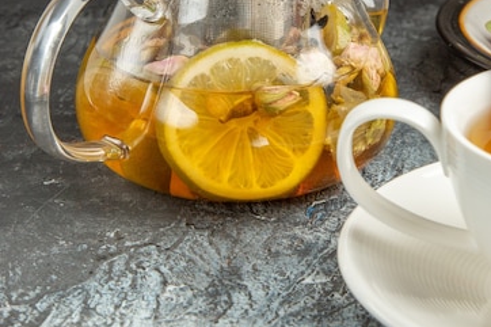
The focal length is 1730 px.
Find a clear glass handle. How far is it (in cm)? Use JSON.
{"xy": [52, 49], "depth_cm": 65.0}
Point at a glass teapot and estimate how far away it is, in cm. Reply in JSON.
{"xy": [228, 33], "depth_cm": 67.4}
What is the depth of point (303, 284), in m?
0.641
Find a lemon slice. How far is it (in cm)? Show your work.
Position in the image: (242, 122)
Endpoints: (159, 106), (323, 139)
Size in pixels = sqrt((323 - 159)^2 + (139 - 106)^2) = 167 px
Real size: about 6.4 cm
Depth = focal length * real size / size in pixels = 1730 * 6.4 / 167 = 66.3 cm
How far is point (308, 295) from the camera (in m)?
0.633
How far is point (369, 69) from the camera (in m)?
0.698
